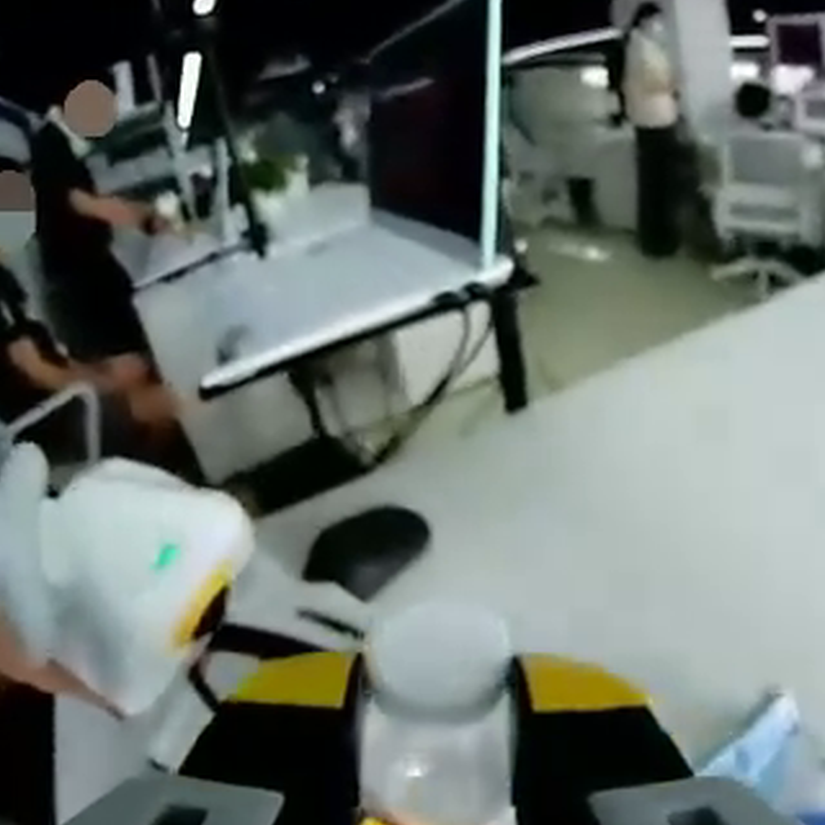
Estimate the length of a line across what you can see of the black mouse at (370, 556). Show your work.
Real span ~ 5.5 cm
Endpoints: (339, 520), (390, 579)
Span in pixels = sqrt((390 - 339)**2 + (579 - 520)**2) = 78 px
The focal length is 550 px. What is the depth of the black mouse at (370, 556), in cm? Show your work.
Distance from the camera = focal length * real span / span in pixels = 550 * 5.5 / 78 = 38.8 cm
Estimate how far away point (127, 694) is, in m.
0.120
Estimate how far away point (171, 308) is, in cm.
152.5
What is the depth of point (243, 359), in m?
0.388
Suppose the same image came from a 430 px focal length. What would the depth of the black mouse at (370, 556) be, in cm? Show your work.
Distance from the camera = focal length * real span / span in pixels = 430 * 5.5 / 78 = 30.3 cm
